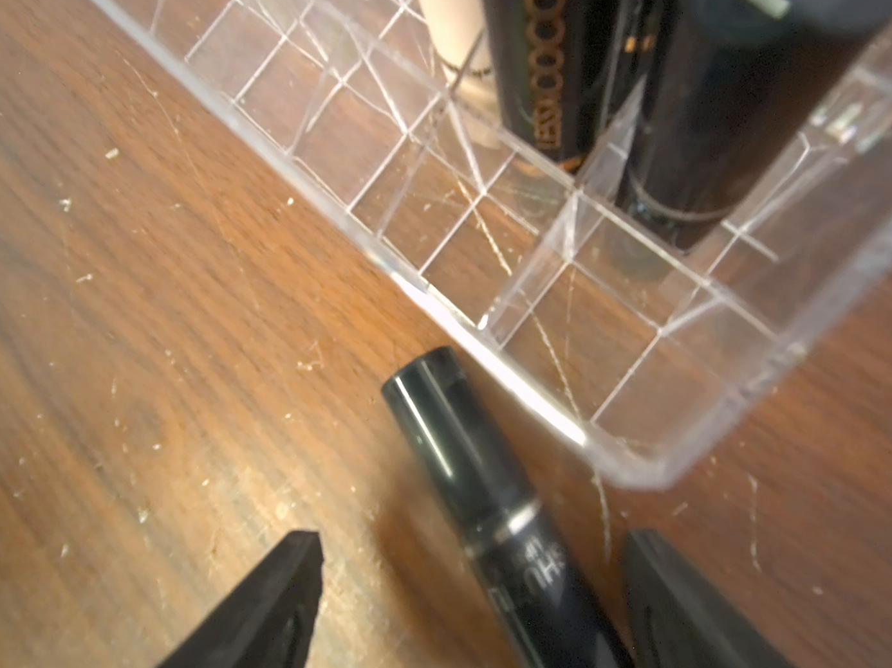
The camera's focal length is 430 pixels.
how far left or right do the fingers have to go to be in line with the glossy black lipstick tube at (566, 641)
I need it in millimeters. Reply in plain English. The left/right displacement of the glossy black lipstick tube at (566, 641) relative to the tool tip is 22 millimeters right.
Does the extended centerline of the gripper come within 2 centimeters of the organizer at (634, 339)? no
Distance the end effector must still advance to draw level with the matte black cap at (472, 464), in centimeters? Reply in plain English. Ignoring sideways offset, the matte black cap at (472, 464) is ahead of the fingertips along the approach axis by 0.7 centimeters.
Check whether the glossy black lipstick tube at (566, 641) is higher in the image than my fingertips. No.
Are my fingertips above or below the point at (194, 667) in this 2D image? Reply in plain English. In the 2D image, the fingertips are above the point at (194, 667).
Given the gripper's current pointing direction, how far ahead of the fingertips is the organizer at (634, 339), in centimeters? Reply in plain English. For the fingertips to be even with the organizer at (634, 339), the arm must advance 3.2 centimeters.
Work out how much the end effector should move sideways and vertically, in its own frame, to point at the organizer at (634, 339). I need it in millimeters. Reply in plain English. The sideways and vertical offset from the gripper's axis to the organizer at (634, 339) is 46 millimeters right and 32 millimeters up.
